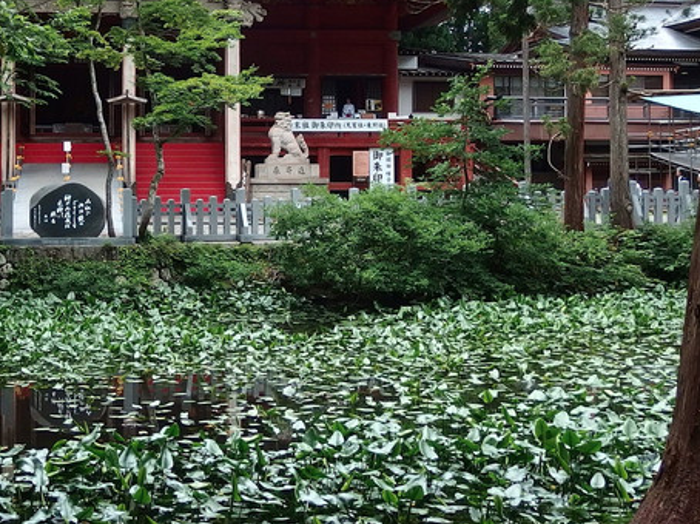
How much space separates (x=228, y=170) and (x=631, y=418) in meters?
12.7

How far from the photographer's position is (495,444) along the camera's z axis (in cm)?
553

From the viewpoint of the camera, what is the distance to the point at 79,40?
1460cm

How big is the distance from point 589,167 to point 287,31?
44.8ft

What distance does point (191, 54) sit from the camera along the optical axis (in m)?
13.8

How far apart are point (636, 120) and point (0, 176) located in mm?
18504

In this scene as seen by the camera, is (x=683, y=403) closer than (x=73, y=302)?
Yes

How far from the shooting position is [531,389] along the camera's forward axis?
7329mm

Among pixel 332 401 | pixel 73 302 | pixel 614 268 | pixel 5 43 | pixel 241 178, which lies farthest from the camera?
pixel 241 178

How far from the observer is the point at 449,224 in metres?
12.8

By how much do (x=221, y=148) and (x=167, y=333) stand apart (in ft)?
30.9

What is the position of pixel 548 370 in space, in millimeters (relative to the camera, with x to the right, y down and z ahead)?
(1447, 784, 8243)

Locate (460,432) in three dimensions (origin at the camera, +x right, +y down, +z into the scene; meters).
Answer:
(0.58, 0.90, 5.95)

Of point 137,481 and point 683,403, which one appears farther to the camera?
point 137,481

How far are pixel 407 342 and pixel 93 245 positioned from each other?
5.75 m

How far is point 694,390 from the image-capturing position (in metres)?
3.34

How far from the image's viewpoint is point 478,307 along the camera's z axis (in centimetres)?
1179

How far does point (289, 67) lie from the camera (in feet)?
68.0

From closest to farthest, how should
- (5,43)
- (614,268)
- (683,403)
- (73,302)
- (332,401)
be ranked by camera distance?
(683,403)
(332,401)
(5,43)
(73,302)
(614,268)

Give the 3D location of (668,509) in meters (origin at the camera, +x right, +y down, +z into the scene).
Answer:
(0.92, 0.71, 3.34)

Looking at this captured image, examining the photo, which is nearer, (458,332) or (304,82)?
(458,332)

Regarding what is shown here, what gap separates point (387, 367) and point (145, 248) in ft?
20.0

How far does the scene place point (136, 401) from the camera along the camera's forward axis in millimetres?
7278
